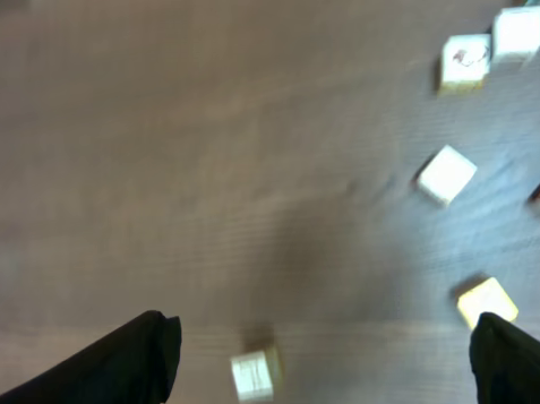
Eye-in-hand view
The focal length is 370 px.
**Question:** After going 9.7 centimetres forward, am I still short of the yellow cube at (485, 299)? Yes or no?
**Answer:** yes

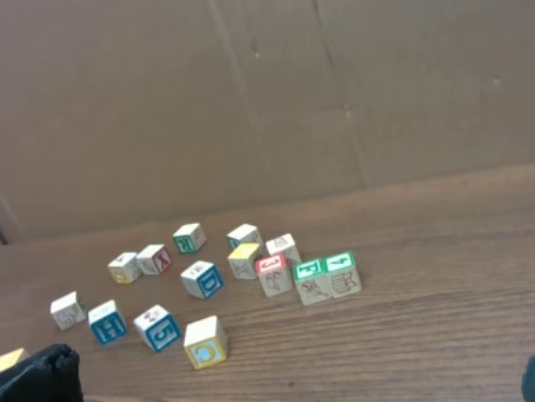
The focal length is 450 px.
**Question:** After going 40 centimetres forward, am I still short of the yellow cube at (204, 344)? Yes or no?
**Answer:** no

